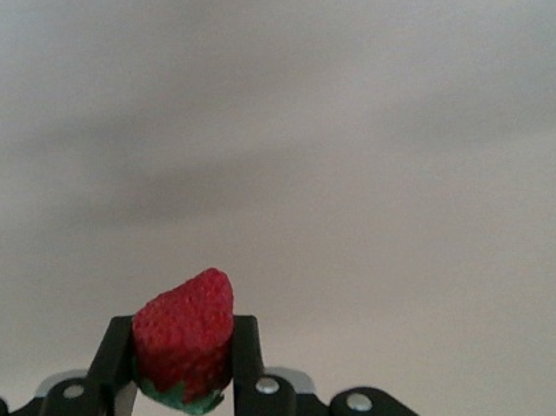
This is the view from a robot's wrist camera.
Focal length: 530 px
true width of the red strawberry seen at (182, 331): 2.6 cm
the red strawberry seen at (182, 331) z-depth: 14.0 cm
